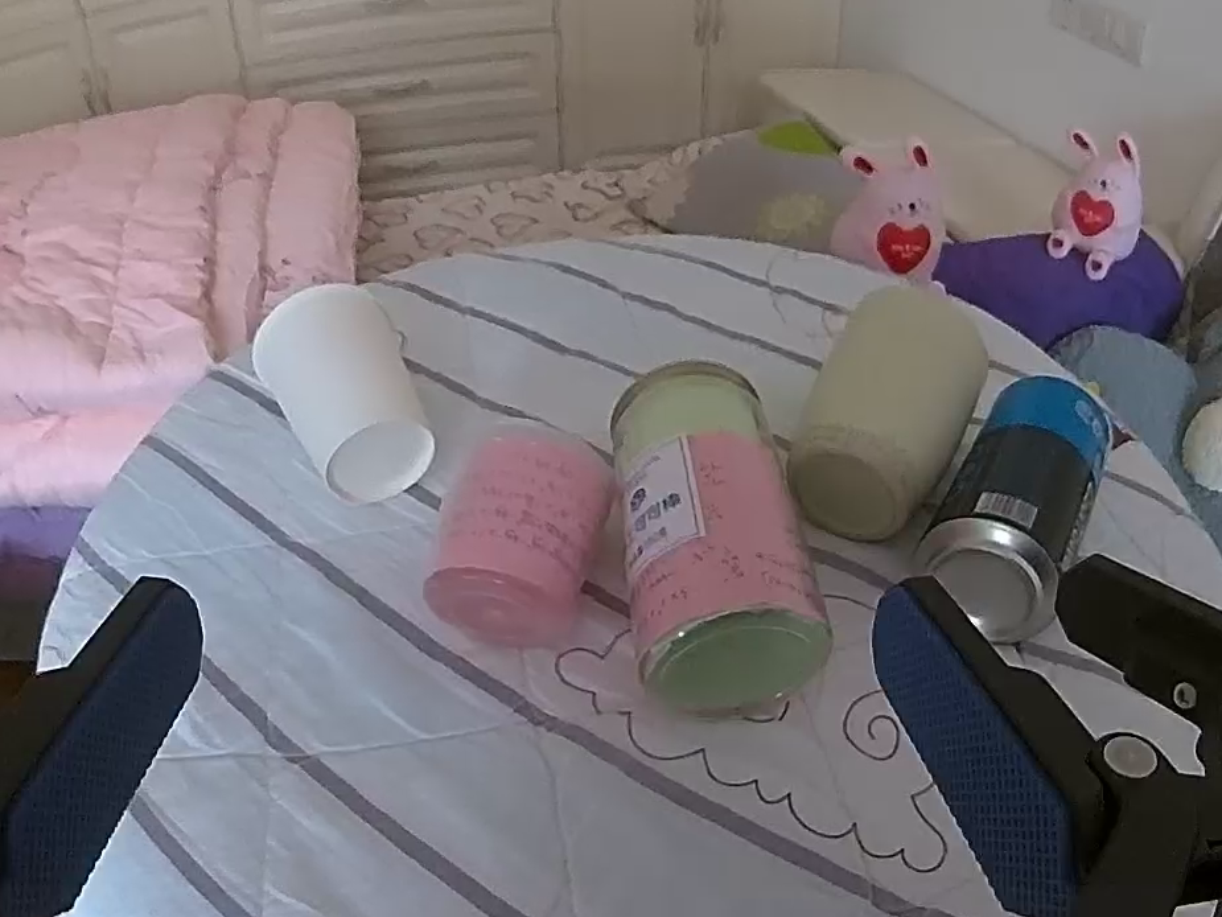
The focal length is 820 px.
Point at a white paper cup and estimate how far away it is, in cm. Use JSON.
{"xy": [346, 393], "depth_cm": 34.0}
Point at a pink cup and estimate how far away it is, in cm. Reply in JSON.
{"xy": [518, 531], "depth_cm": 27.8}
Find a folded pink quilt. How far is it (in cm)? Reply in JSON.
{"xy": [23, 327], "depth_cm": 77.8}
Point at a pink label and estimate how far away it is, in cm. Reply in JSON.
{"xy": [716, 538], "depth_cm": 25.4}
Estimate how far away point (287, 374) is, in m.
0.357
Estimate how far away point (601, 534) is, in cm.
30.9
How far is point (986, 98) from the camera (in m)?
1.442
